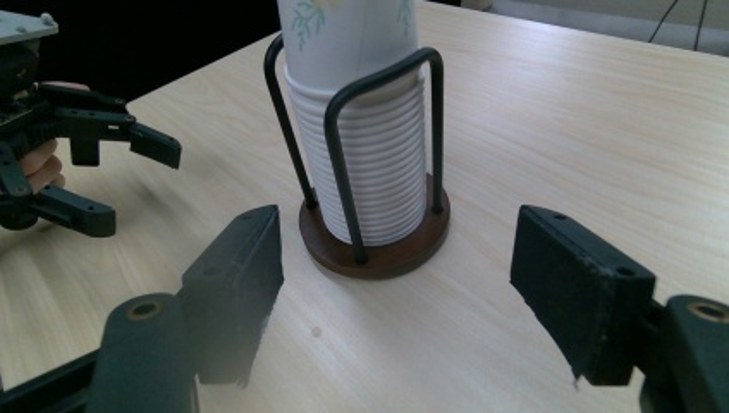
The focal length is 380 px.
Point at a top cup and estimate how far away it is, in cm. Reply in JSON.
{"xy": [348, 36], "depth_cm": 15.3}
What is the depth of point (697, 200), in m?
0.248
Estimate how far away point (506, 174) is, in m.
0.287
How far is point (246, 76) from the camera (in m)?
0.466
